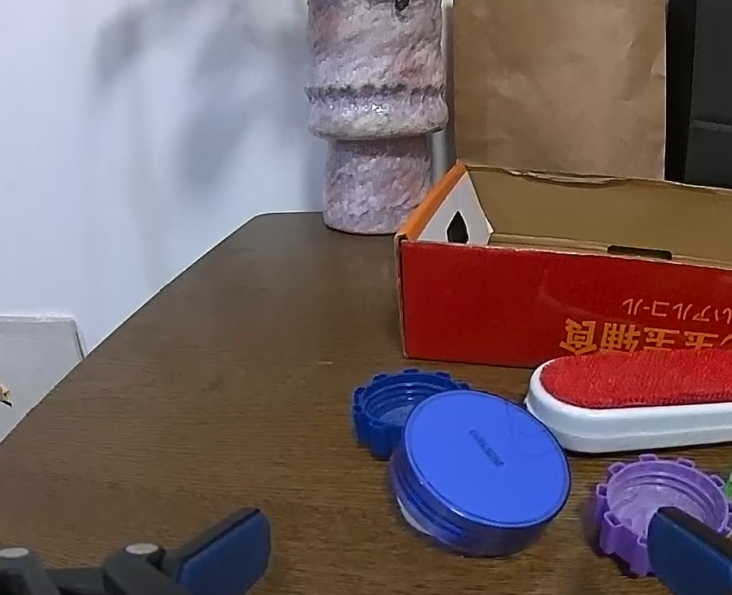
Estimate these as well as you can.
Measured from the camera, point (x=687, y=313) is 0.27 metres away.
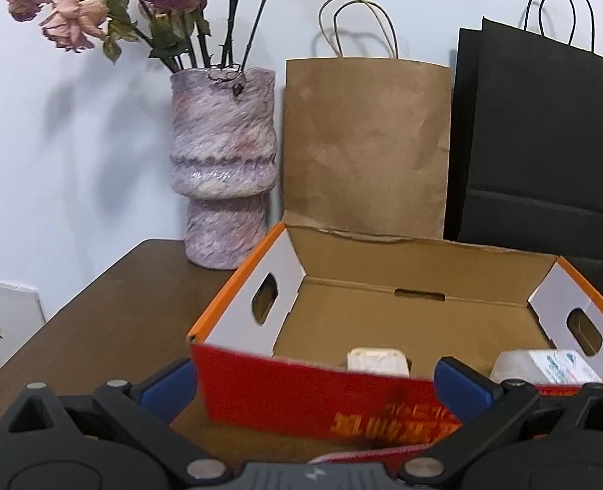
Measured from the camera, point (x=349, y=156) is 0.44 metres away.
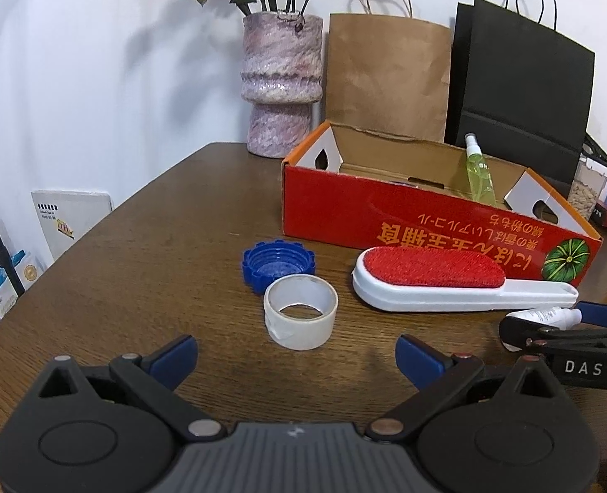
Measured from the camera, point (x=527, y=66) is 0.33 metres away.
